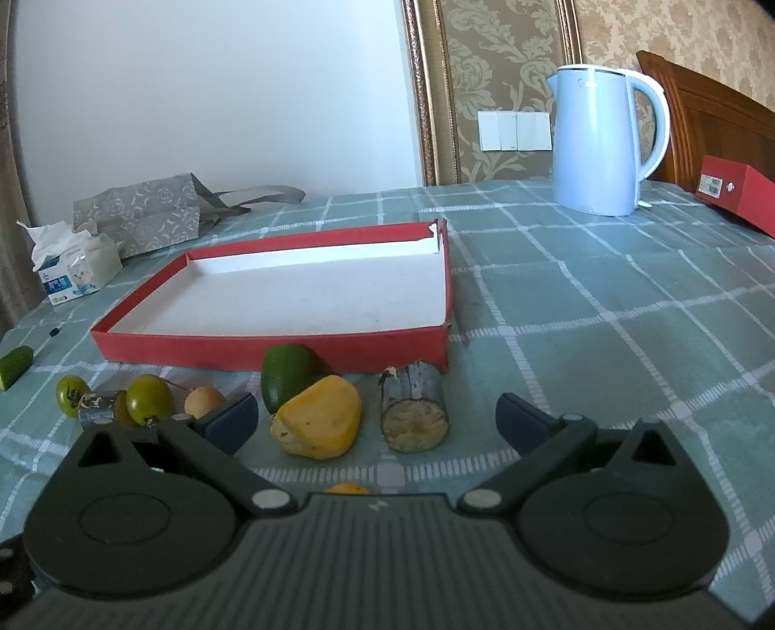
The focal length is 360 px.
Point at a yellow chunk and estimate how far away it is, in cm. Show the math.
Location: (317, 423)
Opposite edges: (301, 392), (341, 454)
Span in the image = √((341 − 301)² + (454 − 392)²) = 74 px
Physical span ≈ 3.8 cm
Distance from the camera = focal length × physical span / span in the image = 360 × 3.8 / 74 = 18.5 cm
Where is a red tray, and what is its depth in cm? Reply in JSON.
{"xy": [234, 352], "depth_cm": 22.9}
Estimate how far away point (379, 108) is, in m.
0.73
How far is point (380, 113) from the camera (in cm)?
73.3
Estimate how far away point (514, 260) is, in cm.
34.8
